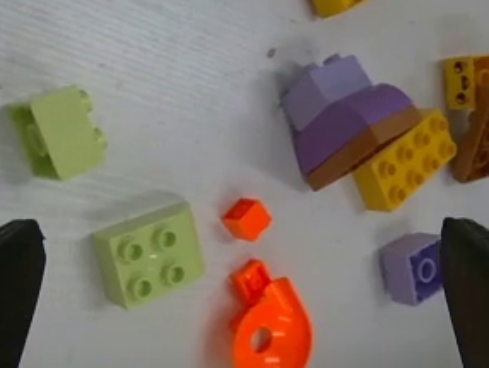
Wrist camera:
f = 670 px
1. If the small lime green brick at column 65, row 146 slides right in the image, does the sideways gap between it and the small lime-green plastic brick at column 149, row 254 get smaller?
yes
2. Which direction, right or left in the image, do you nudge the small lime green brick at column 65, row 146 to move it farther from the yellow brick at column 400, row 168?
left
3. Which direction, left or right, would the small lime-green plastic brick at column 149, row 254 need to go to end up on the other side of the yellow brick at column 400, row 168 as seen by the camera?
right
